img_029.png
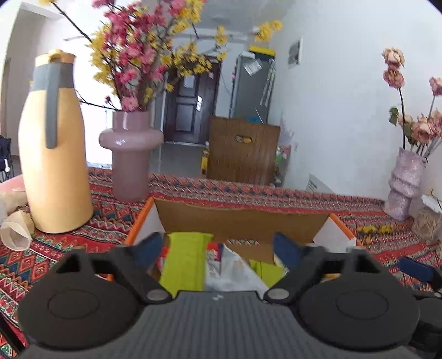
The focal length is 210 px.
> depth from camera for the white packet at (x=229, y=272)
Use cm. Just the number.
22.2
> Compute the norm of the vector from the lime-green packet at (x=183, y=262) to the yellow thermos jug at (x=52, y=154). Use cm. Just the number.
25.6
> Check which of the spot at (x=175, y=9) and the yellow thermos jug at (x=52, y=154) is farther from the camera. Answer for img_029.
spot at (x=175, y=9)
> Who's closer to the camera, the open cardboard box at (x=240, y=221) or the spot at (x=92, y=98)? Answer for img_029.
open cardboard box at (x=240, y=221)
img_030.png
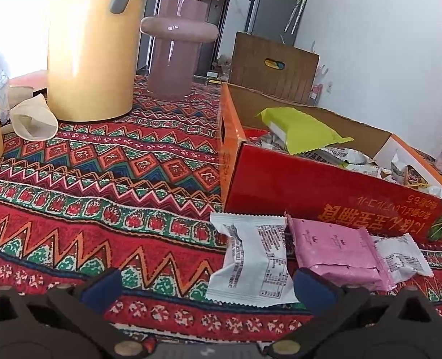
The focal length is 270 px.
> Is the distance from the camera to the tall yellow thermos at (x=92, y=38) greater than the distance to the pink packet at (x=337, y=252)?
yes
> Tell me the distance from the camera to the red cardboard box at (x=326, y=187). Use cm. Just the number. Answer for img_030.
21.2
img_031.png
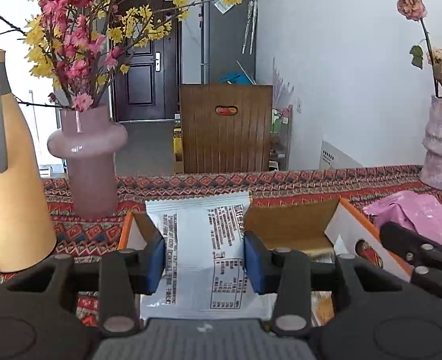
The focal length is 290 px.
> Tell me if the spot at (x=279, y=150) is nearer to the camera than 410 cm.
yes
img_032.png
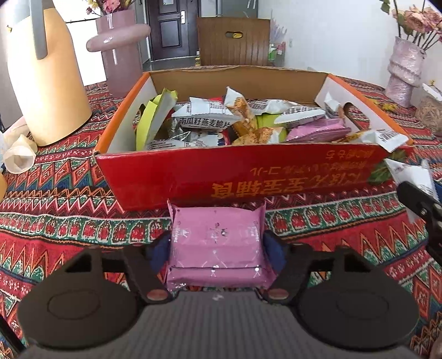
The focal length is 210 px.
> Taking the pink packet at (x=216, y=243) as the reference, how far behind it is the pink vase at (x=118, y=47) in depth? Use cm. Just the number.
18.8
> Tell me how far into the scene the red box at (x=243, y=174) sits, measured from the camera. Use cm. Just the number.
15.6
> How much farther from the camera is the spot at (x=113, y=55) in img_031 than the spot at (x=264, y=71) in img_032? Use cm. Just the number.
9.3
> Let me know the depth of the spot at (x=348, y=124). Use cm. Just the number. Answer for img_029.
105.8
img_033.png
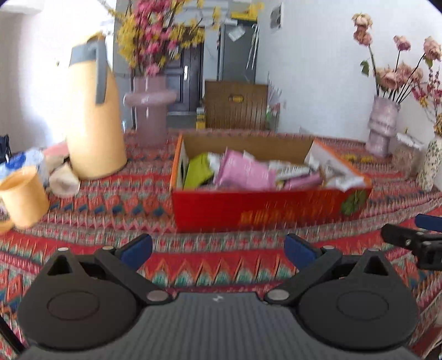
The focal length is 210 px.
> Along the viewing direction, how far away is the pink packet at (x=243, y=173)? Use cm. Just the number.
28.8
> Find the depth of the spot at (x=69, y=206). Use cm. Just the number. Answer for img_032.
18.5
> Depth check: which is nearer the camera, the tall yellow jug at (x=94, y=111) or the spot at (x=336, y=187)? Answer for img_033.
spot at (x=336, y=187)
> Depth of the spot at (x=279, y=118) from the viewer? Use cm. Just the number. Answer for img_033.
205.9
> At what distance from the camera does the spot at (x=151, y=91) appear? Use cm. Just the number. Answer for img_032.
28.4
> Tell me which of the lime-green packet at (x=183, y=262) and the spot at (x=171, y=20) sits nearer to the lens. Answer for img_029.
lime-green packet at (x=183, y=262)
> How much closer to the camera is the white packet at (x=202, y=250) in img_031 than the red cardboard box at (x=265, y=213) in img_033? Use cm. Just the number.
14.2
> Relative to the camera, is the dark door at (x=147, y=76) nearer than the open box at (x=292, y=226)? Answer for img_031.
no
